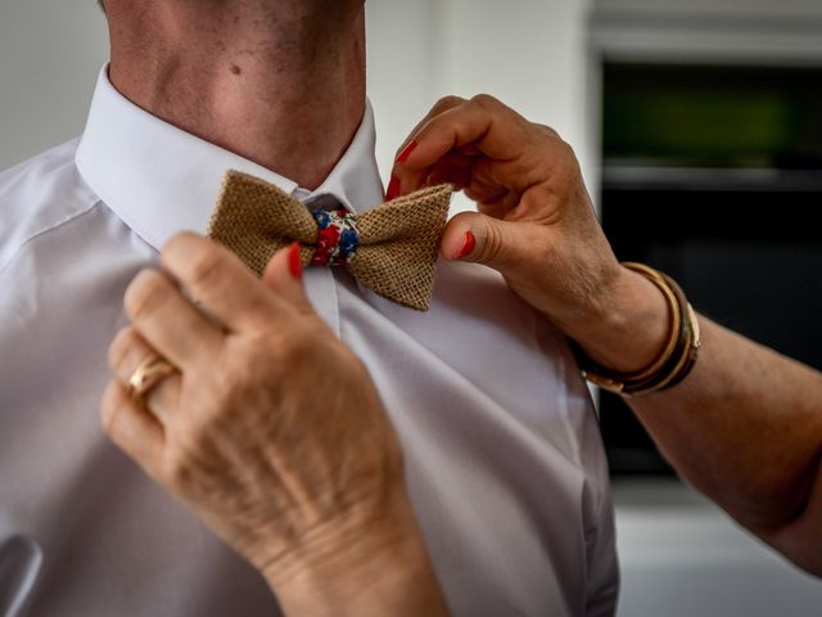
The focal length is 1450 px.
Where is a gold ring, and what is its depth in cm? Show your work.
Position in the image: (149, 375)
Opposite edges: (129, 393), (167, 360)
Size in the image = √((167 − 129)² + (393 − 360)²) = 50 px
Real size ≈ 1.9 cm
Depth = focal length × real size ÷ size in the image = 1450 × 1.9 ÷ 50 = 55.1 cm
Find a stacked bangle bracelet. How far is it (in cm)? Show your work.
Position in the image: (669, 352)
Opposite edges: (619, 393), (686, 298)
Size in the image = √((686 − 619)² + (393 − 298)²) = 116 px
Real size ≈ 6.3 cm
Depth = focal length × real size ÷ size in the image = 1450 × 6.3 ÷ 116 = 78.8 cm
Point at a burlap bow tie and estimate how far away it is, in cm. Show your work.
Position in the image: (337, 235)
Opposite edges: (213, 212), (437, 251)
Size in the image = √((437 − 213)² + (251 − 212)²) = 227 px
Real size ≈ 10.4 cm
Depth = focal length × real size ÷ size in the image = 1450 × 10.4 ÷ 227 = 66.4 cm
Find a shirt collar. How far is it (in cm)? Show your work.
Position in the image: (192, 167)
Opposite edges: (76, 160), (379, 183)
Size in the image = √((379 − 76)² + (183 − 160)²) = 304 px
Real size ≈ 13.9 cm
Depth = focal length × real size ÷ size in the image = 1450 × 13.9 ÷ 304 = 66.3 cm
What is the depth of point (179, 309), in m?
0.531
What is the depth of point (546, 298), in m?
0.737
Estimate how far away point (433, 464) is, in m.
0.702
